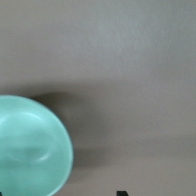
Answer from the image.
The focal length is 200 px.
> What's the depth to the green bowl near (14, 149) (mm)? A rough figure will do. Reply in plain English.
It's 266 millimeters away.
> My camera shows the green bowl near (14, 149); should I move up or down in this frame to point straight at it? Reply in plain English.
The answer is up.
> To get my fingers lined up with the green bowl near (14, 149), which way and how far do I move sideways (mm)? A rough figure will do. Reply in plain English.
Around 67 millimeters to the left.
